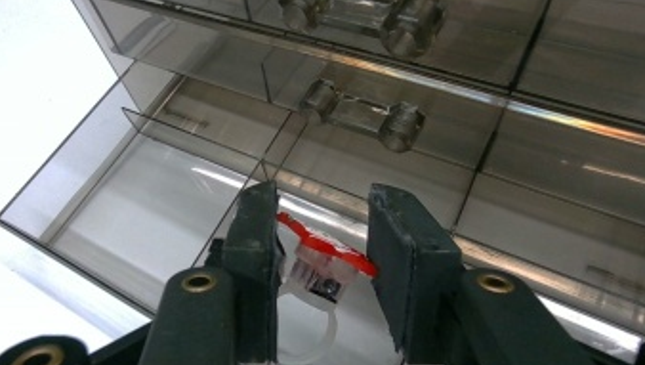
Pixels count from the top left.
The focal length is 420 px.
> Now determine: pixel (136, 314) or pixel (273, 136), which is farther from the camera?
pixel (273, 136)
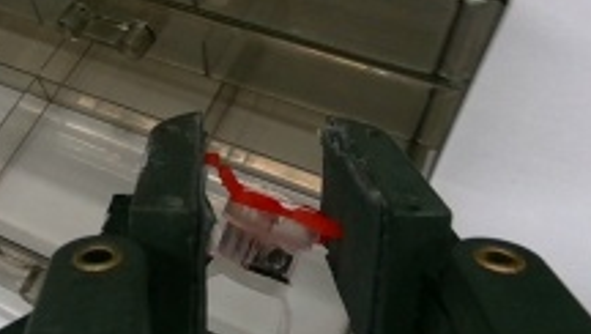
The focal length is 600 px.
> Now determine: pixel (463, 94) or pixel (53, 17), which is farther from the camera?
pixel (53, 17)
